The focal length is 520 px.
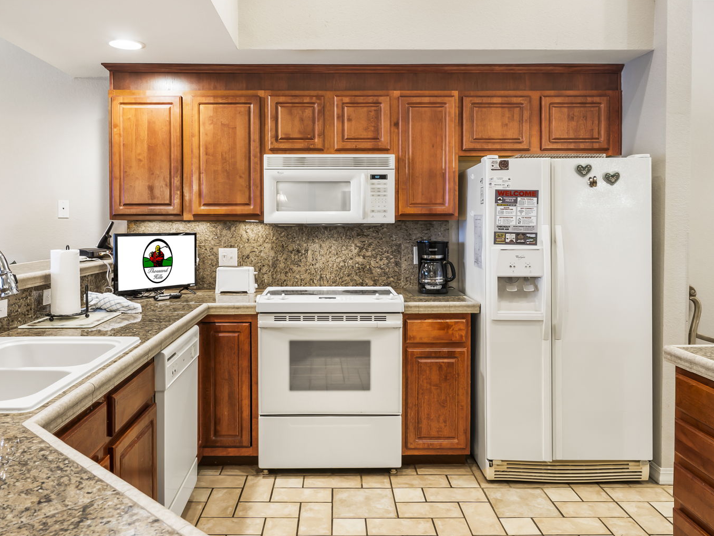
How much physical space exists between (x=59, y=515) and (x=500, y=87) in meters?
2.96

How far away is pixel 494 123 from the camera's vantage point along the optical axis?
2.99 meters

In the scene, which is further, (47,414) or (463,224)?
(463,224)

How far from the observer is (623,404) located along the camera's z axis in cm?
270

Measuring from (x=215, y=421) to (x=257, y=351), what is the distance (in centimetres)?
43

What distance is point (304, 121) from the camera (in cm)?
293

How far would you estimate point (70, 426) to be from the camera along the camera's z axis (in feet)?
4.24

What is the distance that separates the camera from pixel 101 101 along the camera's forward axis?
3177 millimetres

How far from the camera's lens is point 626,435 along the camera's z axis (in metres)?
2.71

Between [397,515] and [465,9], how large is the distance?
2.48m

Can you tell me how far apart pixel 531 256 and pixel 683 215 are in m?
0.81

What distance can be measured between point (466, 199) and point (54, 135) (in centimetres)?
259

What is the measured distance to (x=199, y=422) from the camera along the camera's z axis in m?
2.71

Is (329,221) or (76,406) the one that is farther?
(329,221)

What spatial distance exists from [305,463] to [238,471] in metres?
0.37

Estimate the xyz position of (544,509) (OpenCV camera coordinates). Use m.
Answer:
(0.85, 1.10, 2.48)

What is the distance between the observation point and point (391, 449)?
2.75m

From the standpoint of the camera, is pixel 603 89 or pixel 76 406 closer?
pixel 76 406

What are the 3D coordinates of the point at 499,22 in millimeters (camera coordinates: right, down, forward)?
(734, -1273, 2667)

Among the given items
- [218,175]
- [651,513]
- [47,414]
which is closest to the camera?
[47,414]

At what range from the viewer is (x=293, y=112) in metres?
2.93

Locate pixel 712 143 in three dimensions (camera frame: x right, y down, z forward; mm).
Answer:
(2112, -745, 3163)

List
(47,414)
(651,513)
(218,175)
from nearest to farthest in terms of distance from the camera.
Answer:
(47,414) → (651,513) → (218,175)
